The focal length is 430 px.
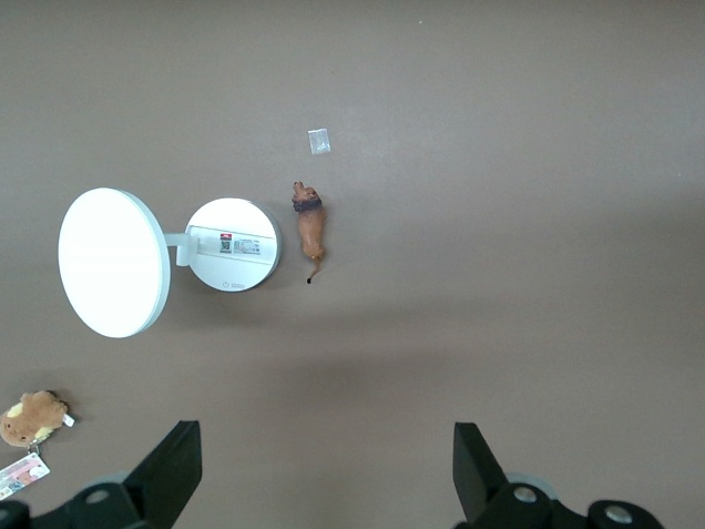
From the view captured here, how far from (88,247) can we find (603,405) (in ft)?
2.13

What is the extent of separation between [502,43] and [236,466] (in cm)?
67.3

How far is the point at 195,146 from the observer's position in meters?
0.56

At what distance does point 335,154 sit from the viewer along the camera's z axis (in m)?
0.56

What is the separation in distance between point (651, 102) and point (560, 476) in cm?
52.0

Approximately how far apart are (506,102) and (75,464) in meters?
0.78

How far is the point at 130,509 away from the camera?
0.10 meters

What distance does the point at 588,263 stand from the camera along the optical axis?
22.38 inches

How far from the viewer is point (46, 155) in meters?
0.56

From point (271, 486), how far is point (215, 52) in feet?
1.95

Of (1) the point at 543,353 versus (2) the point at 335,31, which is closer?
(2) the point at 335,31

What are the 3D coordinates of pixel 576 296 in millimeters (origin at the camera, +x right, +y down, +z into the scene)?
(303, 43, 574)

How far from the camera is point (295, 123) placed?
21.85 inches

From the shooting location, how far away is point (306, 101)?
0.55 m

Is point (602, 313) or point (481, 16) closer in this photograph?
point (481, 16)

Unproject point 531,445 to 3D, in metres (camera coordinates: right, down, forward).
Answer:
(0.253, 0.256, 0.599)

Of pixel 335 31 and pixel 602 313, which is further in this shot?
pixel 602 313

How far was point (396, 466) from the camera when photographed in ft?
1.99

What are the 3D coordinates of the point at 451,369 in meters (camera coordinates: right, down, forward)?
(0.137, 0.145, 0.588)

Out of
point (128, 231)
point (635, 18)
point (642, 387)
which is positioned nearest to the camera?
point (128, 231)

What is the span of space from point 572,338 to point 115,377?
0.64 metres

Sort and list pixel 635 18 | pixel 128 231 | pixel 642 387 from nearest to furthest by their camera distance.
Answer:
pixel 128 231 → pixel 635 18 → pixel 642 387

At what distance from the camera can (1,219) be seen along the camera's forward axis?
0.57 m
